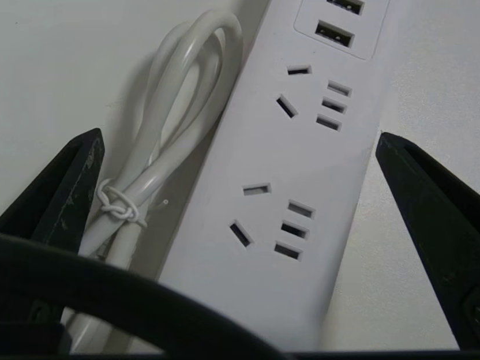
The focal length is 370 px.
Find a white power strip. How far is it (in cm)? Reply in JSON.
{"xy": [282, 147], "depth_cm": 11.1}
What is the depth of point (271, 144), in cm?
11.0
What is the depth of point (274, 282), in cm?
10.1
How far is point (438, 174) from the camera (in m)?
0.10
